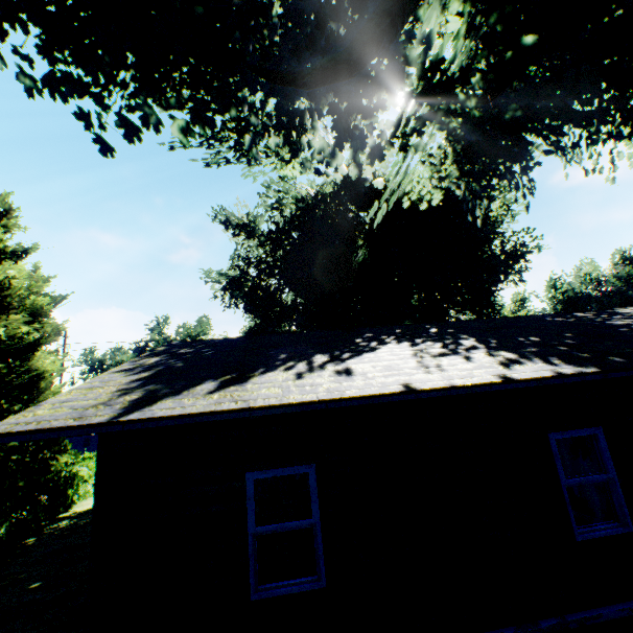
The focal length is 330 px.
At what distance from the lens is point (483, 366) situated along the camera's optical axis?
5.20 meters

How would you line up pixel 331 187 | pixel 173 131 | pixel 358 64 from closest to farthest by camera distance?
pixel 358 64
pixel 173 131
pixel 331 187

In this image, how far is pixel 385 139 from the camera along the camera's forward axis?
16.7ft

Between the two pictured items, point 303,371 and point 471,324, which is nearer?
point 303,371

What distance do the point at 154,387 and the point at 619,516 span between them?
7.77 metres

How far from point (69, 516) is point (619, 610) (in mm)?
18772

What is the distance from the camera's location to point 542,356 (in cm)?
559

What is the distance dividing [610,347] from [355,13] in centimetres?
667

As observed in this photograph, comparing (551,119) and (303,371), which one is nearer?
(303,371)

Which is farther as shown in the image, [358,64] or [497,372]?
[497,372]

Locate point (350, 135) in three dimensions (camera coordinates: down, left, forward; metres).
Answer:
(-2.88, -0.54, 5.30)

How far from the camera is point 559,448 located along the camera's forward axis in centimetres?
896

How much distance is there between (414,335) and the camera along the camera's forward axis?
8776 millimetres

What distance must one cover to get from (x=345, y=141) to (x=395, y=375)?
131 inches

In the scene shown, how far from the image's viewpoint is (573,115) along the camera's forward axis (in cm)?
657

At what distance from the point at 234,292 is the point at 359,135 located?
2436 centimetres

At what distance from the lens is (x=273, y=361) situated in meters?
6.50

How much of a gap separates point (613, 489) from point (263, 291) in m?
24.4

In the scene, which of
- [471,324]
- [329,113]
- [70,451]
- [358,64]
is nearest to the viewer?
[358,64]

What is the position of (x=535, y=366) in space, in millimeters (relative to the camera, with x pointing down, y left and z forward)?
(753, -3297, 5015)

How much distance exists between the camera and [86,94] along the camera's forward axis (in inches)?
242

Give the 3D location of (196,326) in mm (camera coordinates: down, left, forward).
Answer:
(2325, 26973, 75707)

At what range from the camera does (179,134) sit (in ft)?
20.5
